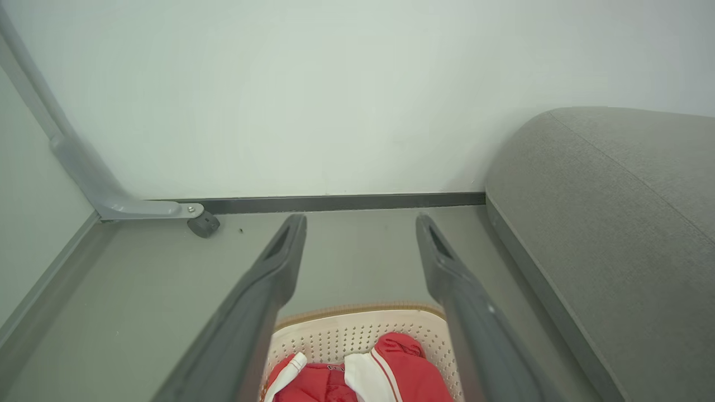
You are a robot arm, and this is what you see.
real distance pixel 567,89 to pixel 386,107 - 400 mm
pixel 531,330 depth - 538 mm
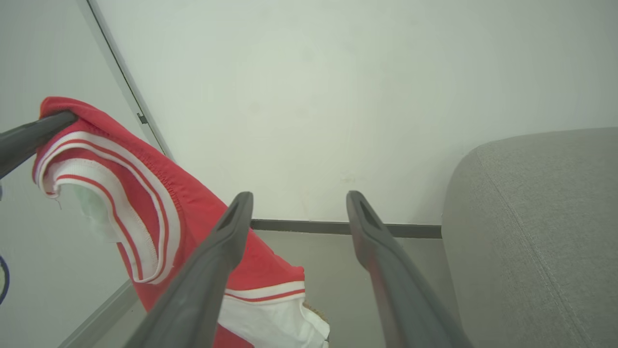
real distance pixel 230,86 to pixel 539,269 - 703 mm
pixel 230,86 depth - 632 mm
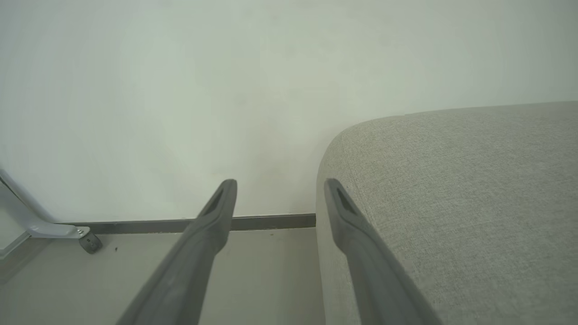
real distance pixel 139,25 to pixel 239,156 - 290 mm
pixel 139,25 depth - 364 mm
